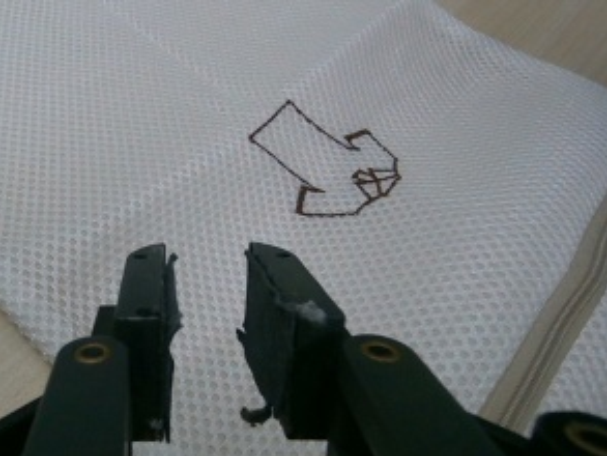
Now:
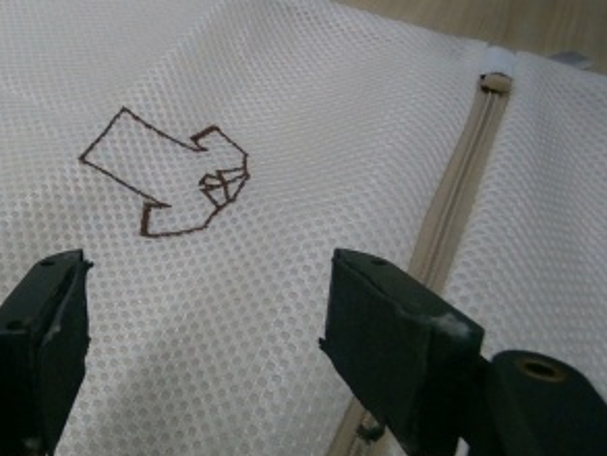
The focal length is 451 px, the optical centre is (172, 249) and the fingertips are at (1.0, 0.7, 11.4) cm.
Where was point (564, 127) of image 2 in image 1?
out of view
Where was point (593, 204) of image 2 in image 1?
out of view
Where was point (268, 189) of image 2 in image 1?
[419, 190]
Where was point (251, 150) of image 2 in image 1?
[401, 156]
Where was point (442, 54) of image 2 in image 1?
[591, 99]
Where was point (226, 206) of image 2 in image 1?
[378, 199]
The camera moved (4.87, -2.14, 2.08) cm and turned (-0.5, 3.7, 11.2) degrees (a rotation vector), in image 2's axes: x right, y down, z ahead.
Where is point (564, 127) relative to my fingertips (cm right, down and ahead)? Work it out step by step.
Same point in image 1: out of view, so can't triangulate
Depth ≈ 19.1 cm
Right of the camera ≈ 16.8 cm
Down from the camera ≈ -5.2 cm
From the fingertips = (right, down, depth) − fingertips = (16.8, -5.2, 19.1) − (1.0, 0.7, 11.4) = (15.8, -5.9, 7.7) cm
Between the fingers? no
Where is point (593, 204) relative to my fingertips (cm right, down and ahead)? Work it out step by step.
Same point in image 1: out of view, so can't triangulate
Depth ≈ 16.9 cm
Right of the camera = (x − centre x) × depth / focal length = (593 − 172) × 16.9 / 451 = 15.8 cm
Down from the camera = (y − centre y) × depth / focal length = (204 − 249) × 16.9 / 451 = -1.7 cm
From the fingertips = (right, down, depth) − fingertips = (15.8, -1.7, 16.9) − (1.0, 0.7, 11.4) = (14.8, -2.4, 5.5) cm
Between the fingers? no
